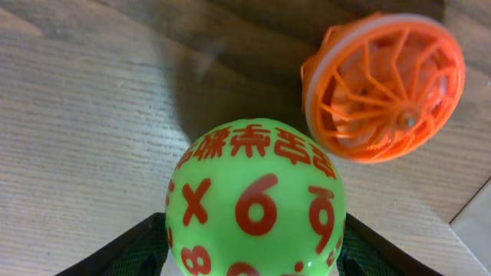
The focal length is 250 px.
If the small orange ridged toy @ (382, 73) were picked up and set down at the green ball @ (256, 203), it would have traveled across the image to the left.
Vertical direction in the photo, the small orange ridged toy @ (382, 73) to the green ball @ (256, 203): down.
